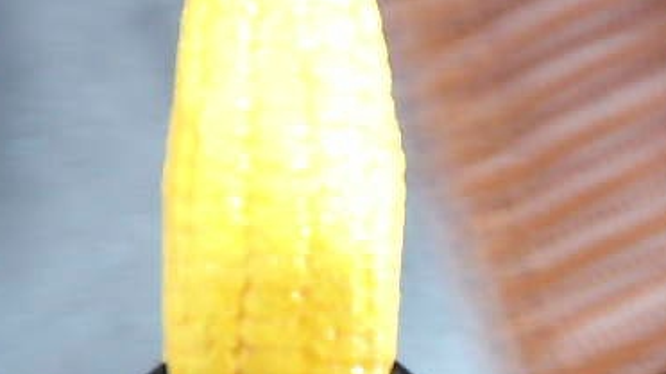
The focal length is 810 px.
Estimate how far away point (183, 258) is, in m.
0.133
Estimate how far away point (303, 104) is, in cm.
13.0
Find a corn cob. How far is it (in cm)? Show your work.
Pixel: (280, 228)
Edge pixels: (164, 265), (400, 276)
Apparent size = sqrt((400 - 164)^2 + (276 - 265)^2) = 236 px
Actual size ≈ 3.9 cm
Distance from the camera = focal length * actual size / apparent size = 810 * 3.9 / 236 = 13.4 cm
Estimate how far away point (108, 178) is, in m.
0.377
